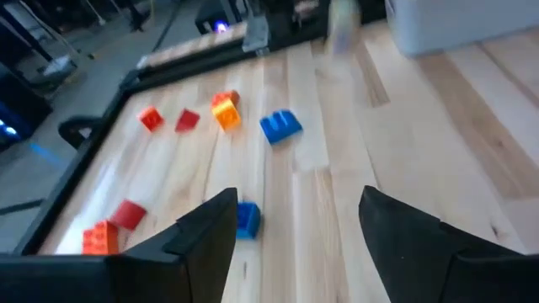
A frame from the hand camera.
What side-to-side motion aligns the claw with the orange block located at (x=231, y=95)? left by 3.0 inches
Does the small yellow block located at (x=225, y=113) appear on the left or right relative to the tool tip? left
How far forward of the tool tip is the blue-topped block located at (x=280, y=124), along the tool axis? 9.7 inches
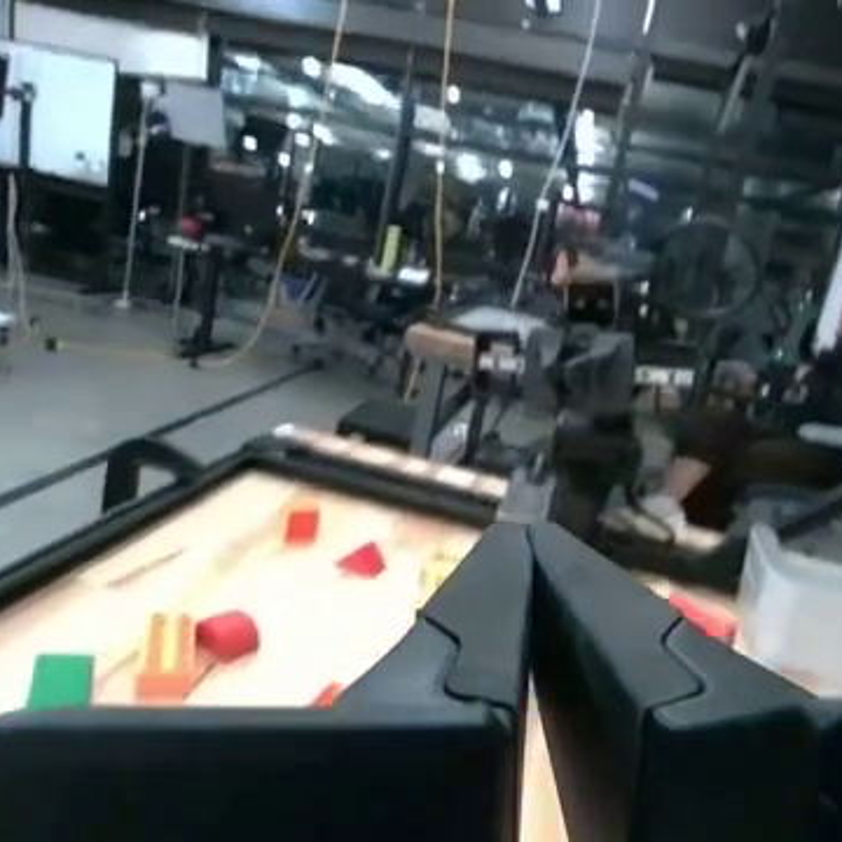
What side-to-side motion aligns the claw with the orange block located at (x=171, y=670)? left by 7.0 inches
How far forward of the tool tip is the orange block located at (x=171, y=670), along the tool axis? 10.9 inches
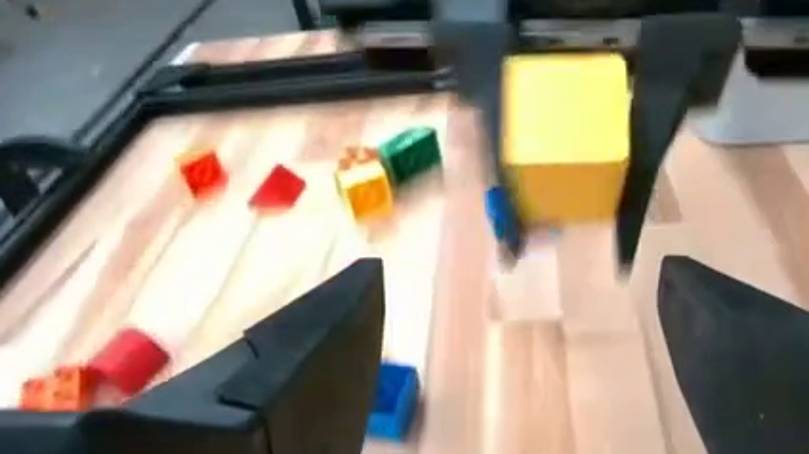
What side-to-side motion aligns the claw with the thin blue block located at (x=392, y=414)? left by 1.8 inches
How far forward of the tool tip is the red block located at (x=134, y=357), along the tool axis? 8.1 inches
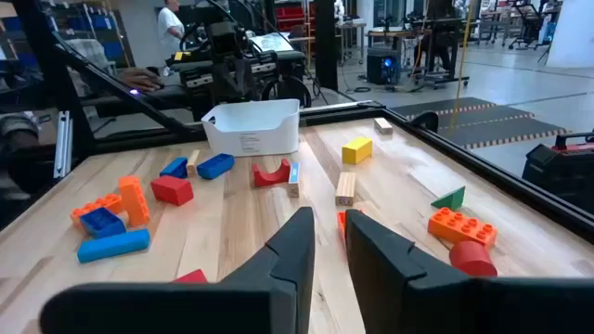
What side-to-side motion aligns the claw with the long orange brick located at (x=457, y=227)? right by 6.3 inches
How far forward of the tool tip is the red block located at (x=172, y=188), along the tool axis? 12.4 inches
